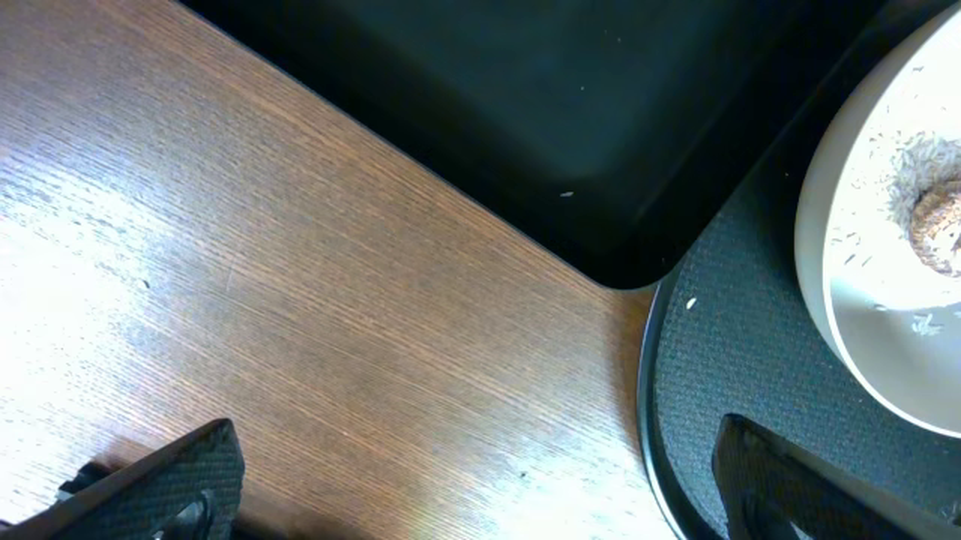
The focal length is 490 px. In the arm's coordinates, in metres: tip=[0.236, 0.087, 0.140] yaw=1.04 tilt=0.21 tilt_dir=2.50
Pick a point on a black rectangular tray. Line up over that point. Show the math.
Black rectangular tray: at (592, 110)
Spot straight below the gripper: (473, 265)
Gap right in the image: about 0.054 m
Gap up in the image: about 0.074 m
Image right, in the arm's axes = (cos(yaw), sin(yaw)) = (cos(1.04), sin(1.04)) = (0.506, 0.862)
Image up, in the arm's axes = (-sin(yaw), cos(yaw)) = (-0.862, 0.506)
Move = gap right * image right + gap up * image up = 0.054 * (0.506, 0.862) + 0.074 * (-0.862, 0.506) = (-0.036, 0.084) m
New position = tip + move = (0.236, 0.087) + (-0.036, 0.084) = (0.200, 0.171) m
Distance to move = sqrt((-0.036)^2 + 0.084^2) = 0.091 m
Lined up before the move (within 0.02 m)? 0.091 >= 0.02, so no
